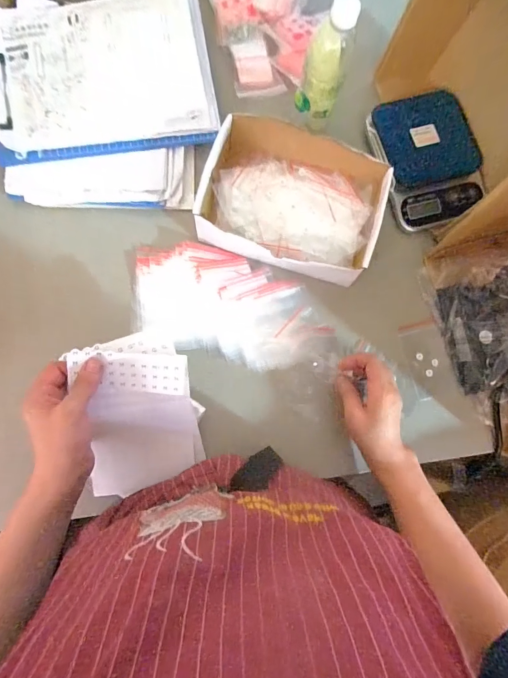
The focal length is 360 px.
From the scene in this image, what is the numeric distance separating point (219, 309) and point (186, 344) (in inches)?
2.63

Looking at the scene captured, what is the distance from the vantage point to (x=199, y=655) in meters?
0.177

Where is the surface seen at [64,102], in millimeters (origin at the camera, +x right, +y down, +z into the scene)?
(-261, -324, 531)

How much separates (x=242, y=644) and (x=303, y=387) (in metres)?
0.332

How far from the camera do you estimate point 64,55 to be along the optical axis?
1.786 ft

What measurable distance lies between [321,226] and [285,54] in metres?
0.282

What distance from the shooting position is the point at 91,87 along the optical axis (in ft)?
1.753

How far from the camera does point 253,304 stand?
510 mm

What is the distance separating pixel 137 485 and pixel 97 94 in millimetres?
532

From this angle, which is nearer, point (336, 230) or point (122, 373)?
point (122, 373)

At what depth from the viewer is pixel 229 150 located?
0.543 meters

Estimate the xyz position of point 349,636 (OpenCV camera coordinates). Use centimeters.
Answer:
(4.9, 15.4, 17.5)

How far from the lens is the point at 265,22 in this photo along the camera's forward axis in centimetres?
60.2

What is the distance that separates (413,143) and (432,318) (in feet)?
0.867

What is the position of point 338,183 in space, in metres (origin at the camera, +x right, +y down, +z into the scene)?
(0.124, -0.225, 0.542)

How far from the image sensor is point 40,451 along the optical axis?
338 millimetres

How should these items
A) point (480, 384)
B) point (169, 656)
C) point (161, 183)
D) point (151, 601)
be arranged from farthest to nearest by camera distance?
point (161, 183) → point (480, 384) → point (151, 601) → point (169, 656)

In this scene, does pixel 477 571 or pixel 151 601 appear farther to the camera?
pixel 477 571

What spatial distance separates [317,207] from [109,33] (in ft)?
1.224

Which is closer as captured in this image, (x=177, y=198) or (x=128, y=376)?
(x=128, y=376)

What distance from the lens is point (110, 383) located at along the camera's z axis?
41.3 centimetres

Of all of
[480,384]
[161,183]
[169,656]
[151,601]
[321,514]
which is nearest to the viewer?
[169,656]

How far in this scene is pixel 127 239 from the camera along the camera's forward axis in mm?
517
